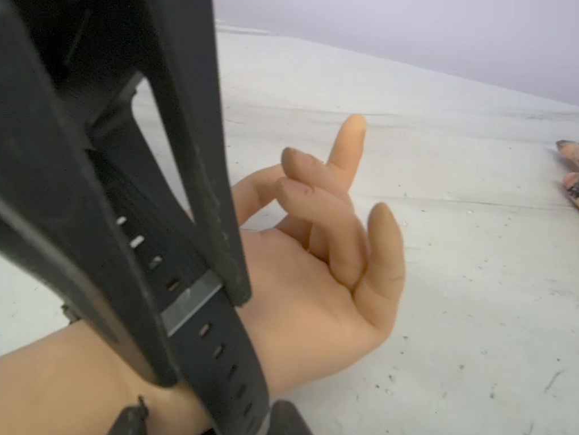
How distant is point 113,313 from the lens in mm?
67

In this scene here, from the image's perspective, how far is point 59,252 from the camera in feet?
0.189

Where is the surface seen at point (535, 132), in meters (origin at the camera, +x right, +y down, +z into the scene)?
(0.227, -0.077, 0.425)

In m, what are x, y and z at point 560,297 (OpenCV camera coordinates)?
(0.145, 0.041, 0.253)

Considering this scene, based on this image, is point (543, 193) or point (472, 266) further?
point (543, 193)

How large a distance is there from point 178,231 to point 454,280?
192mm

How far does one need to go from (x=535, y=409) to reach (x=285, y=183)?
14.5cm

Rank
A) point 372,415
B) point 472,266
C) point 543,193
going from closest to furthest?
point 372,415, point 472,266, point 543,193

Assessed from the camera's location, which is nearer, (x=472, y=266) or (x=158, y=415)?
(x=158, y=415)

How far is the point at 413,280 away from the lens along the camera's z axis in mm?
238

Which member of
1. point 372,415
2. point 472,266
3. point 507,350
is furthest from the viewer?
point 472,266

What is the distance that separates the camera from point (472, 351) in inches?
8.28

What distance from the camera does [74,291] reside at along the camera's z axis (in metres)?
0.078

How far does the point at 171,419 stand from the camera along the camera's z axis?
3.58 inches

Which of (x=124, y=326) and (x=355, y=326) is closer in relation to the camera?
(x=124, y=326)

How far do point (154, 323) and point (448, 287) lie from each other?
0.657ft

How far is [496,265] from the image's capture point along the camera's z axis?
262 millimetres

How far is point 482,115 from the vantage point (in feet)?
1.444

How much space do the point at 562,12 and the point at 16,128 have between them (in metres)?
0.579

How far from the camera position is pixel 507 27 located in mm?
506

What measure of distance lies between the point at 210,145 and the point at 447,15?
1.741ft

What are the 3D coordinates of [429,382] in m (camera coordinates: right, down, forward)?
(0.059, 0.069, 0.191)

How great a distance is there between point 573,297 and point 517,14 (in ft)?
1.204
